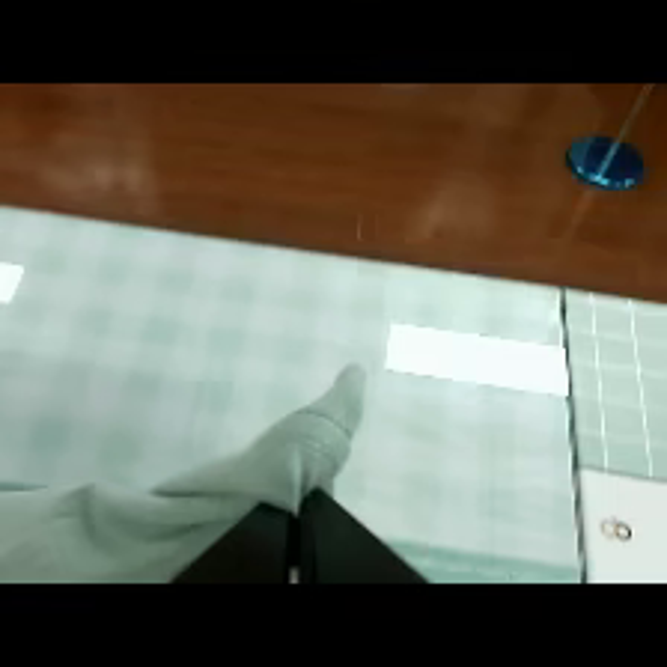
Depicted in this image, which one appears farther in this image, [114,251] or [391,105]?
[391,105]

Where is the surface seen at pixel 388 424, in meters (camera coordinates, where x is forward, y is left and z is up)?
(0.751, -0.109, -0.058)

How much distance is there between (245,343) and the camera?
31.40 inches

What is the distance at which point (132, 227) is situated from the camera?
0.887 m

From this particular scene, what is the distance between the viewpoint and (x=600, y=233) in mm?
971

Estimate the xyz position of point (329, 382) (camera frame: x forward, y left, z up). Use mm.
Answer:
(775, -45, -13)

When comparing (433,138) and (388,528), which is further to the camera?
(433,138)

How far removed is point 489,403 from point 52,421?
48.3cm

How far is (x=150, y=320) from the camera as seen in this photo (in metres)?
0.807

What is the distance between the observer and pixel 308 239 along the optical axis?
0.938 m

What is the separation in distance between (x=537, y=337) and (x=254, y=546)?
75.5 cm

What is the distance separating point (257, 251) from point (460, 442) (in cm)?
35.0

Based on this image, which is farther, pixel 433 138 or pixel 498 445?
pixel 433 138

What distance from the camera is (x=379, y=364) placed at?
2.607 feet

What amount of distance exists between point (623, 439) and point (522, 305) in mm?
202

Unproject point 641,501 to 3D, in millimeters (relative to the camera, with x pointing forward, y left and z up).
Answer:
(720, -370, -137)

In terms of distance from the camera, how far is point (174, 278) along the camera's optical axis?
84.5 centimetres

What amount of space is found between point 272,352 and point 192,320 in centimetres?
10.5

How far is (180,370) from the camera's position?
2.533 ft

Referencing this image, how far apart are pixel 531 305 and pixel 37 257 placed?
621 millimetres

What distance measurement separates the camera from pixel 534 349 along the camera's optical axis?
2.696 feet
